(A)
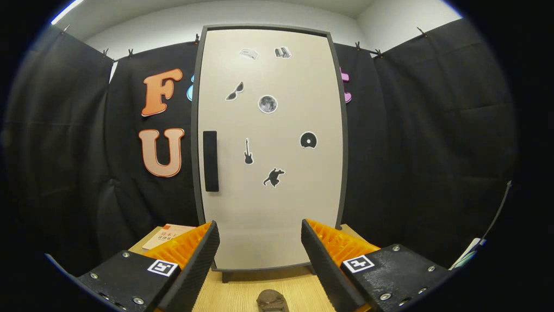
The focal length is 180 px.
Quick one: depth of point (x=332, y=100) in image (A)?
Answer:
40.9 cm
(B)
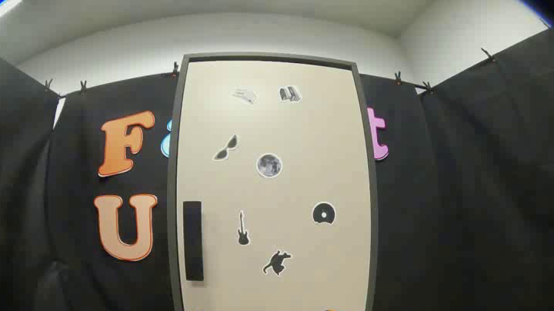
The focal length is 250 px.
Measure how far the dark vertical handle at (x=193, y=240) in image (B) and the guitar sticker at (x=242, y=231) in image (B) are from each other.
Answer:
8.0 cm
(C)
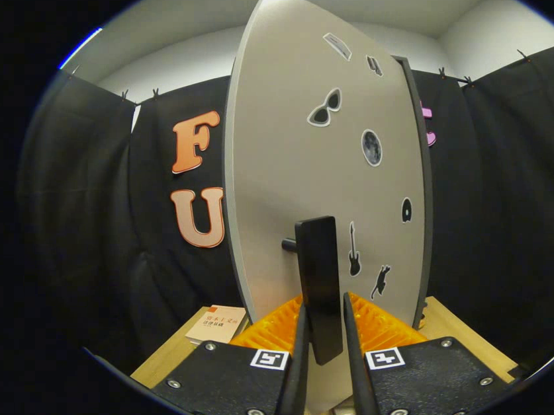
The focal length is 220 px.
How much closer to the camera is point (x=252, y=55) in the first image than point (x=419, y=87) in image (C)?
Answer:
36.8 cm
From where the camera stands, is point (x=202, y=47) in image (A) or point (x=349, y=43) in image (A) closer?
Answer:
point (x=202, y=47) in image (A)
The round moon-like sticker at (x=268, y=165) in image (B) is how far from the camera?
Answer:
42.3 cm
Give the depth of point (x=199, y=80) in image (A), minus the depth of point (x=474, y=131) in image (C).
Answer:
-31.7 cm
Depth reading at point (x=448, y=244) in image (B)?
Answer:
86.7 cm
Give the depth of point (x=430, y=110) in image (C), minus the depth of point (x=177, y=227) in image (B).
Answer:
36.4 cm
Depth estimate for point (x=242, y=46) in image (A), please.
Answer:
35.3 cm
